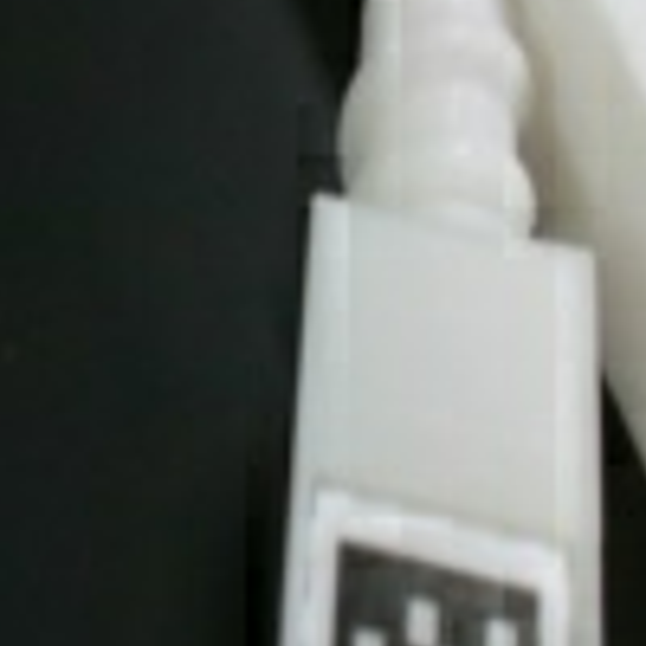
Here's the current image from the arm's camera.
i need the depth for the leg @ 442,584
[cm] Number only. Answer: 10.3
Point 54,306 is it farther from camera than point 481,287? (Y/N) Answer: Y
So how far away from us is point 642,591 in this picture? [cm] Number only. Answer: 13.5
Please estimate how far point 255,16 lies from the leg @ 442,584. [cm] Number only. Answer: 6.7
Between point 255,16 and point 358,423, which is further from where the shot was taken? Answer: point 255,16
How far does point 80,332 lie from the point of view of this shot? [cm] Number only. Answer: 13.7
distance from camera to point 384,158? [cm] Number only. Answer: 12.5
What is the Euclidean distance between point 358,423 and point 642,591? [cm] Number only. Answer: 4.7
